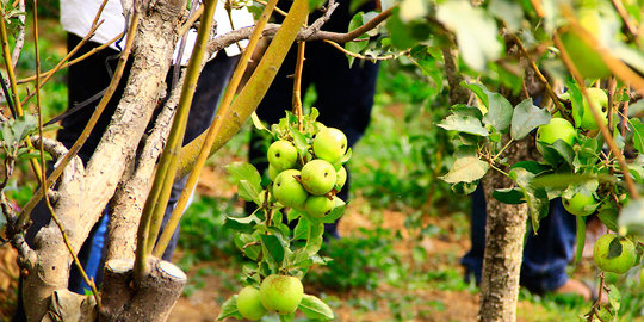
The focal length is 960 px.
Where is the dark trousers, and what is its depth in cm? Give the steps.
Position in the image: (536, 248)
Opposite edges: (470, 235), (573, 254)
Span in the image = √((573 − 470)² + (254 − 235)²) = 105 px
True span ≈ 37.1 cm
Depth = focal length × true span ÷ span in the image = 960 × 37.1 ÷ 105 = 339.2 cm
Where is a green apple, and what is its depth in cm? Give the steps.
Position in the image: (583, 48)
Opposite edges: (580, 10), (590, 78)
Span in the image = √((590 − 580)² + (78 − 10)²) = 69 px
True span ≈ 6.3 cm
Depth = focal length × true span ÷ span in the image = 960 × 6.3 ÷ 69 = 87.7 cm
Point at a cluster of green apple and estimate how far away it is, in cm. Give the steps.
Position in the image: (571, 137)
Opposite edges: (573, 214), (587, 88)
Span in the image = √((587 − 573)² + (214 − 88)²) = 127 px
True span ≈ 17.5 cm
Depth = focal length × true span ÷ span in the image = 960 × 17.5 ÷ 127 = 132.3 cm
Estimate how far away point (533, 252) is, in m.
3.408
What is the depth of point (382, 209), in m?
4.372
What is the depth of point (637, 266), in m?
1.300
